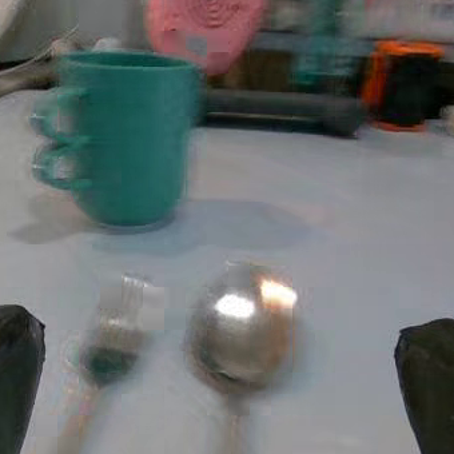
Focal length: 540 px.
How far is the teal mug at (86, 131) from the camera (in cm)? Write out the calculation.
True span ~ 8.7 cm
Edge pixels: (31, 122), (187, 149)
Apparent span = sqrt((187 - 31)**2 + (149 - 122)**2) = 158 px
Depth = focal length * true span / apparent span = 540 * 8.7 / 158 = 29.7 cm
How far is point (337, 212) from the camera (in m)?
0.369
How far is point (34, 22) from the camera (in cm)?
82.5
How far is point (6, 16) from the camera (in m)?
0.759
